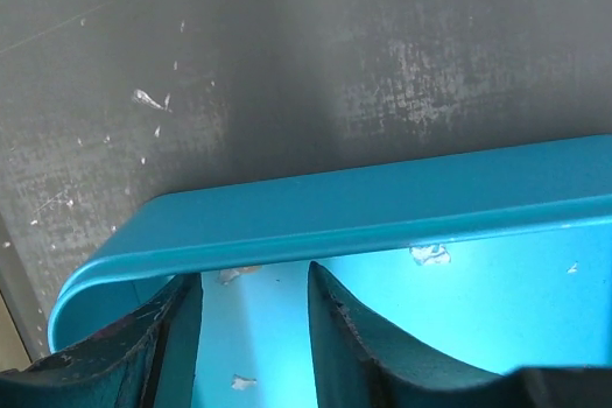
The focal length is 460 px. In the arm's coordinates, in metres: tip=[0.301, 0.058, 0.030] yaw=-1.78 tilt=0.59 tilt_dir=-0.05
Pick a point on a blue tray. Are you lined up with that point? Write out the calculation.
Blue tray: pixel (535, 222)
Where the gripper would land: (260, 256)
Offset right in the picture: about 0.062 m
Offset up in the picture: about 0.035 m
Picture right, in the arm's axes = (cos(yaw), sin(yaw)) = (cos(-1.78), sin(-1.78)) = (-0.208, -0.978)
Picture up, in the arm's axes = (-sin(yaw), cos(yaw)) = (0.978, -0.208)
Move = offset right * picture right + offset up * picture up = 0.062 * (-0.208, -0.978) + 0.035 * (0.978, -0.208) = (0.021, -0.068) m
Target = tip + move = (0.301, 0.058) + (0.021, -0.068) = (0.322, -0.010) m
Length of the move = sqrt(0.021^2 + (-0.068)^2) = 0.071 m
Lined up (within 0.02 m)? 0.071 >= 0.02, so no
